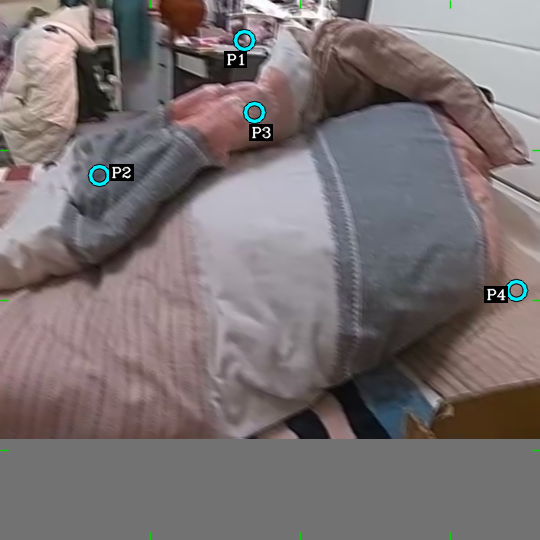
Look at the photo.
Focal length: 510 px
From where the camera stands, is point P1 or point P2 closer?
Point P2.
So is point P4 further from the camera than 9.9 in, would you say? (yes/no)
Yes.
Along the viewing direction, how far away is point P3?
22.9 in.
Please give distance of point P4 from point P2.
21.2 in.
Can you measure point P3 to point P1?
46.5 in.
